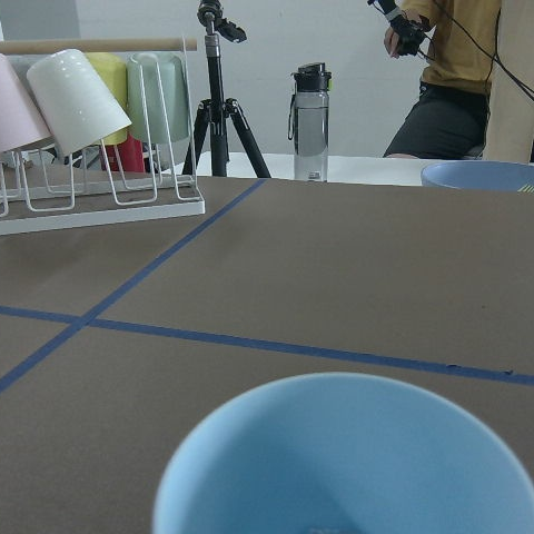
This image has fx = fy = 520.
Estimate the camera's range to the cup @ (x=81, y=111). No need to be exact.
487 mm

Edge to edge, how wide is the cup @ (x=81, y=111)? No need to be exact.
64 mm

